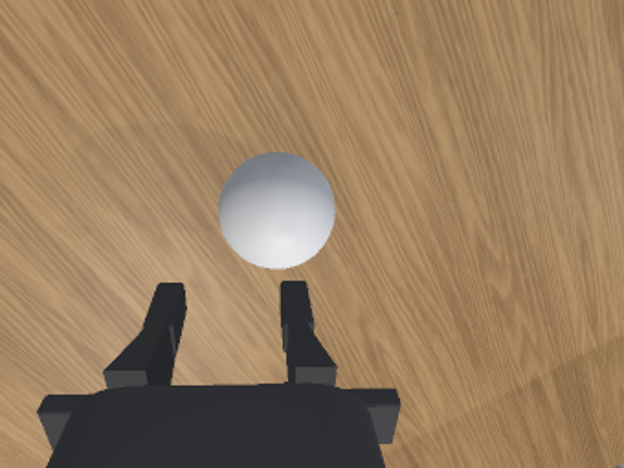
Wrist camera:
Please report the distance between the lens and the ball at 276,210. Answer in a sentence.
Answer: The ball at 276,210 appears at a camera distance of 0.169 metres.
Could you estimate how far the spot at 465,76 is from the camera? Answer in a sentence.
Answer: The distance between the lens and the spot at 465,76 is 0.222 metres.
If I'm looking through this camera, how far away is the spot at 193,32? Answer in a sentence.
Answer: The depth at the spot at 193,32 is 0.180 metres.
